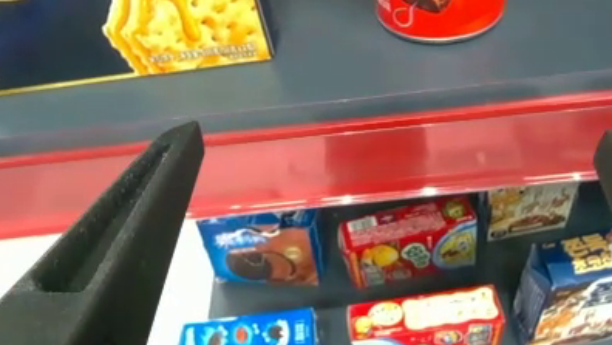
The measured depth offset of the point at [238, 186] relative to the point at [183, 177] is 12.5 centimeters.
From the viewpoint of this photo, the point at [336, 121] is 23.0 centimeters away.
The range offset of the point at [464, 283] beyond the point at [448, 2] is 32.2 centimeters.
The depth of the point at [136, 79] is 26.4 centimeters.
